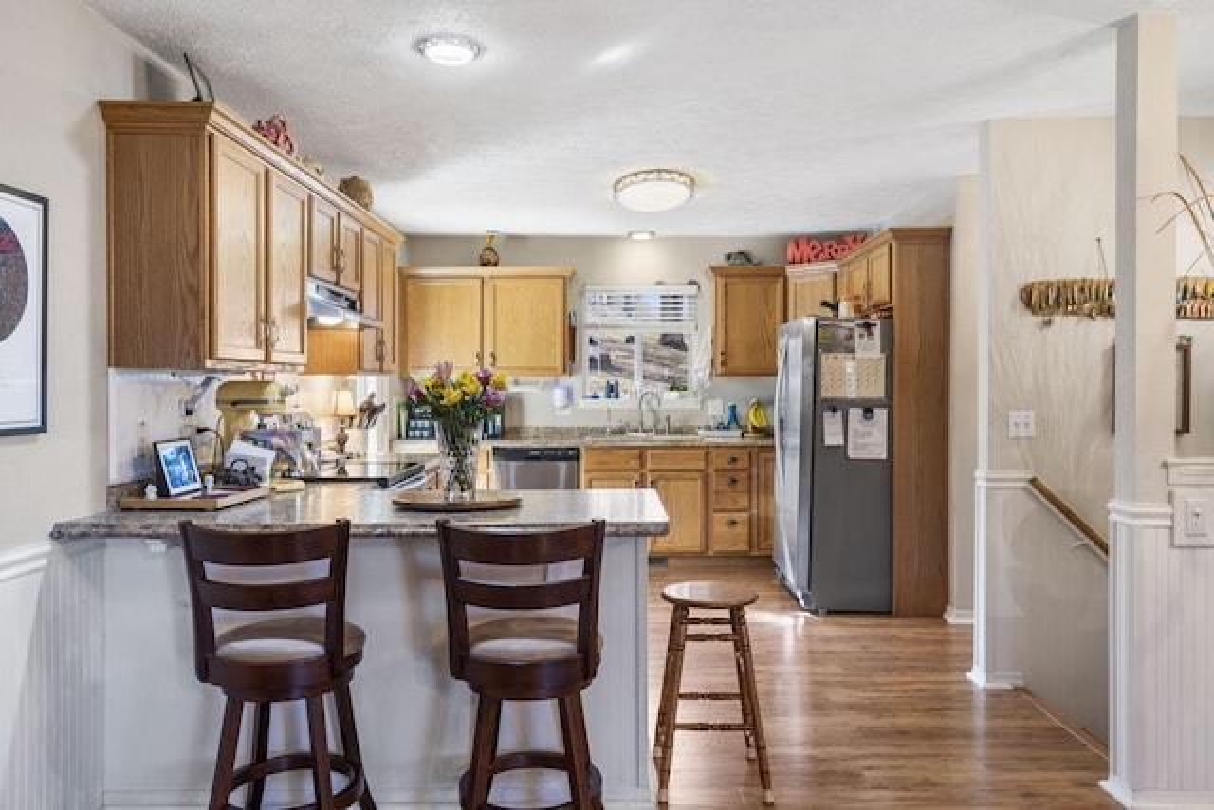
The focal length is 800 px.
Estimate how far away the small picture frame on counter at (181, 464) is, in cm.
264.8
